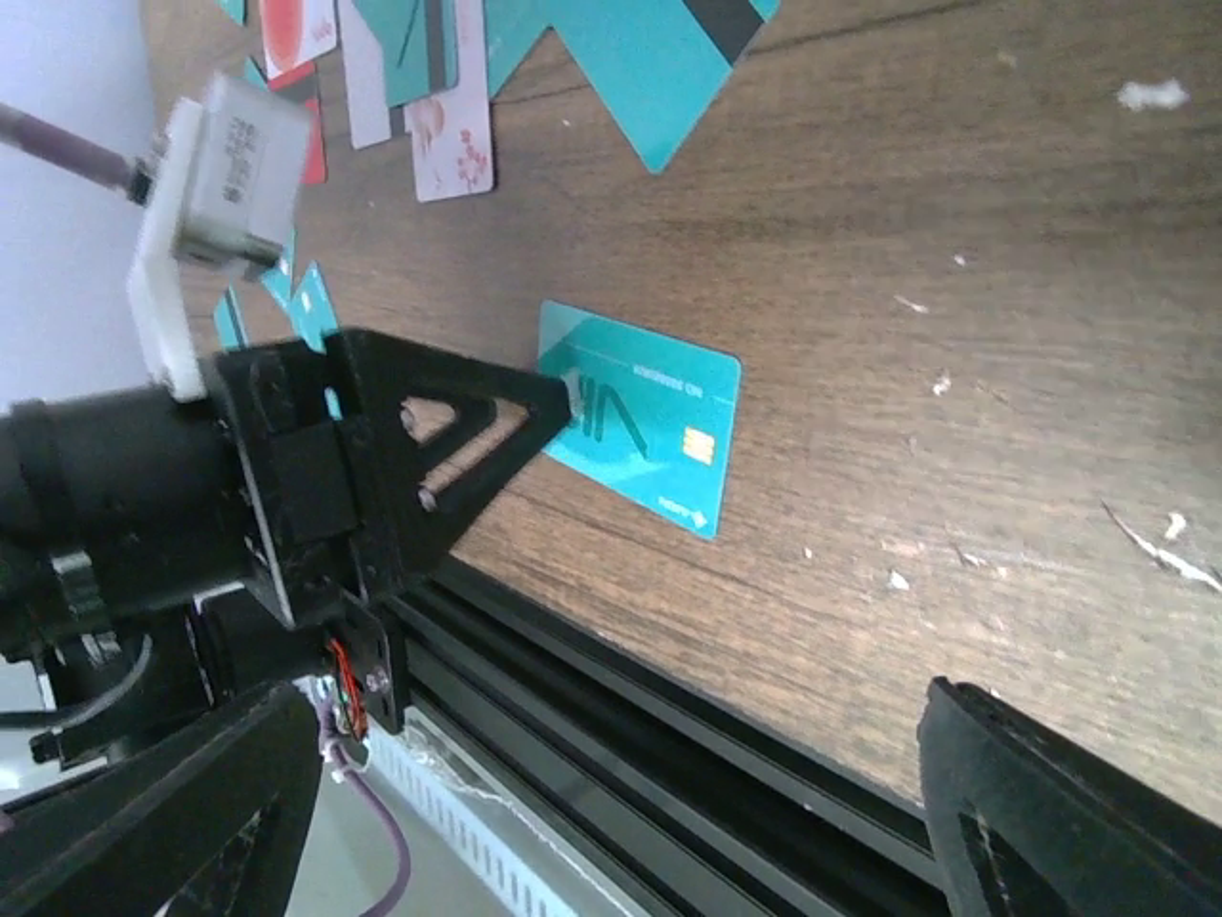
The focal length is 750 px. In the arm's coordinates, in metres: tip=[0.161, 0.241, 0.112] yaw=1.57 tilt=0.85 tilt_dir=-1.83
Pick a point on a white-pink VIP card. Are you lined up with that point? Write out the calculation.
White-pink VIP card: pixel (447, 123)
Spot straight below the gripper: (967, 542)
Offset right in the image ≈ -0.196 m
Offset up in the image ≈ 0.111 m
Image right, in the arm's axes = (cos(yaw), sin(yaw)) = (cos(1.57), sin(1.57)) = (0.001, 1.000)
Image up, in the arm's axes = (-sin(yaw), cos(yaw)) = (-1.000, 0.001)
Move = offset right · image right + offset up · image up = -0.196 · (0.001, 1.000) + 0.111 · (-1.000, 0.001) = (-0.111, -0.196) m
New position = tip + move = (0.161, 0.241) + (-0.111, -0.196) = (0.050, 0.045) m
Distance to move = √((-0.111)² + (-0.196)²) = 0.225 m
Lined up (within 0.02 m)? 0.225 ≥ 0.02, so no
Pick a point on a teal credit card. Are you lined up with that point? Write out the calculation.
Teal credit card: pixel (655, 396)
Spot straight below the gripper: (967, 542)
Offset right in the image ≈ -0.093 m
Offset up in the image ≈ 0.021 m
Image right, in the arm's axes = (cos(yaw), sin(yaw)) = (cos(1.57), sin(1.57)) = (0.001, 1.000)
Image up, in the arm's axes = (-sin(yaw), cos(yaw)) = (-1.000, 0.001)
Move = offset right · image right + offset up · image up = -0.093 · (0.001, 1.000) + 0.021 · (-1.000, 0.001) = (-0.021, -0.093) m
New position = tip + move = (0.161, 0.241) + (-0.021, -0.093) = (0.140, 0.148) m
Distance to move = √((-0.021)² + (-0.093)²) = 0.095 m
Lined up (within 0.02 m)? 0.095 ≥ 0.02, so no
